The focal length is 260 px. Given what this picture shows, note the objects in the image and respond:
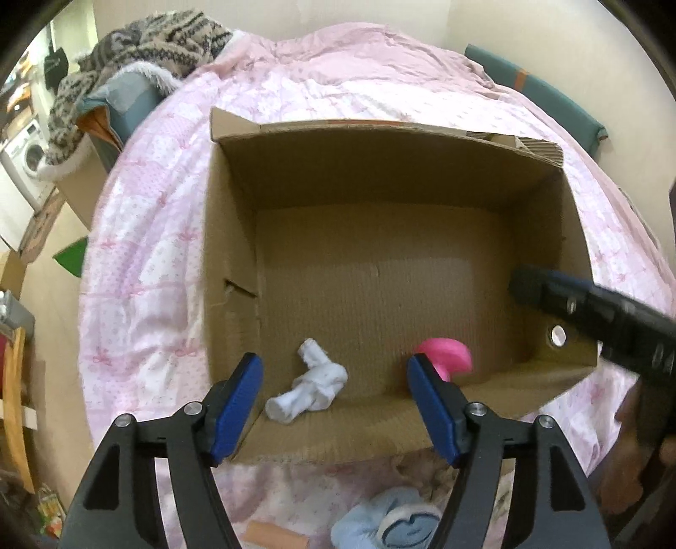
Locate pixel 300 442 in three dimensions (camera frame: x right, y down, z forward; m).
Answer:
(-0.020, 0.088, 0.129)

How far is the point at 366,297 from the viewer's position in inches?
8.75

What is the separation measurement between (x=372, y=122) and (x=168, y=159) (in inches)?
11.56

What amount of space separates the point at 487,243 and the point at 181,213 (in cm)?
35.5

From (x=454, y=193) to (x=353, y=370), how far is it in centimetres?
18.6

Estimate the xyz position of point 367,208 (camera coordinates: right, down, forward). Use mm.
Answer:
(30, -74, 235)

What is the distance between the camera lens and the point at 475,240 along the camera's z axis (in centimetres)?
23.9

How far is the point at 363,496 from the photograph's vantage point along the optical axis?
0.159 m

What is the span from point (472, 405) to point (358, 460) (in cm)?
6.7

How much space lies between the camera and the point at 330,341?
21.3 centimetres

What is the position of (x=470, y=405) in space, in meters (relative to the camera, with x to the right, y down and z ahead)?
(0.046, 0.040, 0.073)

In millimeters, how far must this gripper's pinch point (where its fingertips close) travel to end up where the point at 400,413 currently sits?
78

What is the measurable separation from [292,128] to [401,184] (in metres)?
0.108

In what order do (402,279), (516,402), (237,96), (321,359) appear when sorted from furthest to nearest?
1. (237,96)
2. (402,279)
3. (321,359)
4. (516,402)

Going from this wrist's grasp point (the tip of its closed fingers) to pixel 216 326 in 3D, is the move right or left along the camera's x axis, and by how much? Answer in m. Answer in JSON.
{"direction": "left", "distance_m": 0.061}

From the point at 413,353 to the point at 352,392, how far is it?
6.2cm

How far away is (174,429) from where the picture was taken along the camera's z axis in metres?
0.061

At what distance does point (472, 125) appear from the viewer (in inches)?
19.12

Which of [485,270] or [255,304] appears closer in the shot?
[255,304]

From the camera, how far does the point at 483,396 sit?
16.1 cm

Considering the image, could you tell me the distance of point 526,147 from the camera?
0.194 metres

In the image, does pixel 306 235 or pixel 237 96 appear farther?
pixel 237 96

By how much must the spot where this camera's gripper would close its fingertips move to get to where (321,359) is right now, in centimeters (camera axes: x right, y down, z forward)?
(-1.1, 2.3, 7.0)

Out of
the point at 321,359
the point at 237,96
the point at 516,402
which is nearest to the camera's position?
the point at 516,402

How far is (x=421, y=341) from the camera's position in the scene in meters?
0.217

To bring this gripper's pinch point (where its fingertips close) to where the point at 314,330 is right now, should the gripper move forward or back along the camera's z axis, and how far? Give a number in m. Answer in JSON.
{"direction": "forward", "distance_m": 0.084}

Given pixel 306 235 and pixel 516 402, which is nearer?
pixel 516 402
